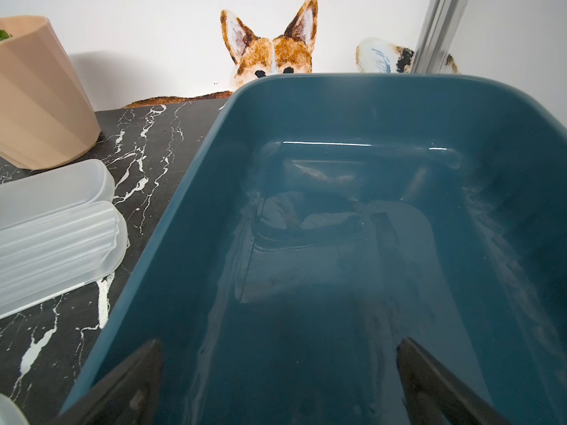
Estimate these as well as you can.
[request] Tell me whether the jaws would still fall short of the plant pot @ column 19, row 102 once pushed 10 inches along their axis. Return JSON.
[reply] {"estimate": false}
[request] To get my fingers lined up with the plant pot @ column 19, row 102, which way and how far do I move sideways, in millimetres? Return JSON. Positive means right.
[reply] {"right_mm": -262}
